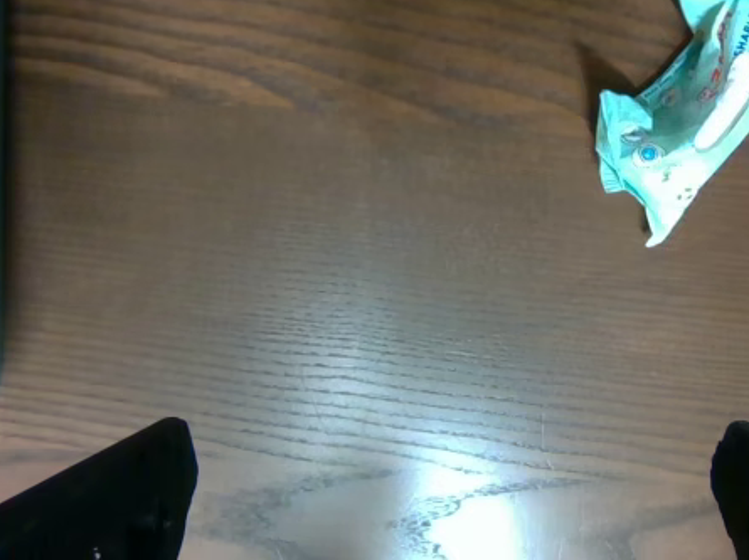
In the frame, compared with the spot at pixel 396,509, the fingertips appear higher.
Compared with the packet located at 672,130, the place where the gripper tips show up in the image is lower.
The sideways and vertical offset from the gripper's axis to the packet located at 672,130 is 10 centimeters right and 2 centimeters up.
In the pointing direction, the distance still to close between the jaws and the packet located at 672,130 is 17 centimeters.
